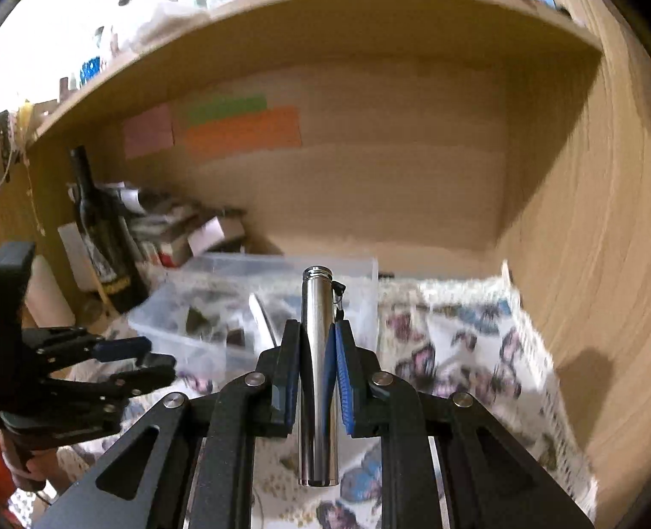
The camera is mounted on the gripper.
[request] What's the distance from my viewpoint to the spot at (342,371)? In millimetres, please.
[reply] I'd estimate 86 mm.
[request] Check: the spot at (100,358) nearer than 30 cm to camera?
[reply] yes
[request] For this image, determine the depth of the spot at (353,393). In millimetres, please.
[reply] Estimated at 72 mm.
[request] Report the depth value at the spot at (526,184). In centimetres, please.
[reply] The spot at (526,184) sits about 25.9 cm away.
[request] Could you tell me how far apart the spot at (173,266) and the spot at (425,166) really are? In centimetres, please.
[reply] It comes to 42.0 cm.
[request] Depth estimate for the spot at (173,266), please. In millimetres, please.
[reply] Its depth is about 379 mm.
